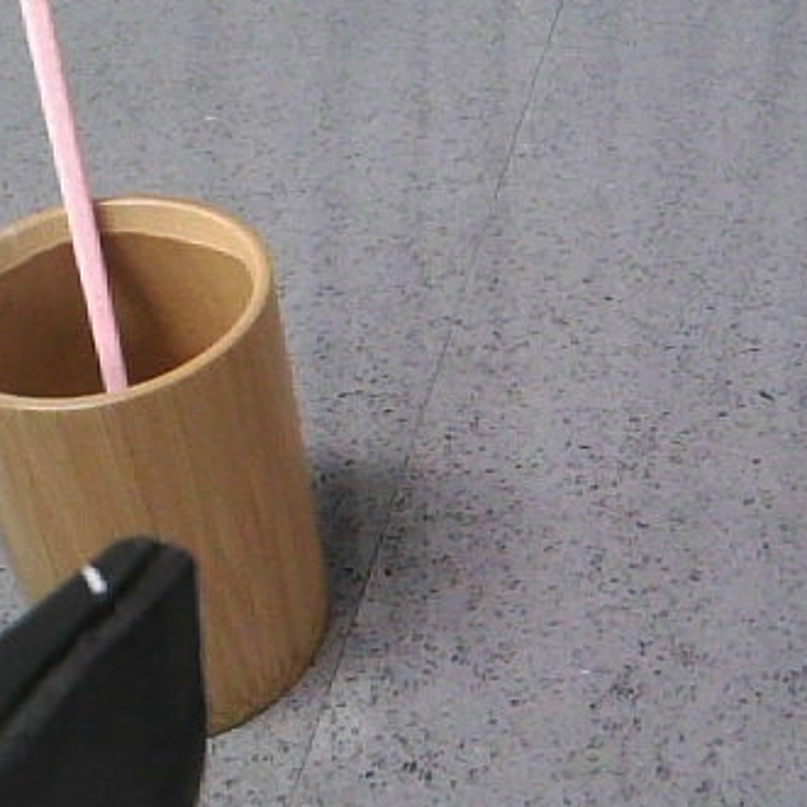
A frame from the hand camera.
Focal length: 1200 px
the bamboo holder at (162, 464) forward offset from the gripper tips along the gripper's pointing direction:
0.145 m
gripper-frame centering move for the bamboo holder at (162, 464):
left 0.085 m, then down 0.064 m
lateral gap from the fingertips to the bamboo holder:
left 0.085 m
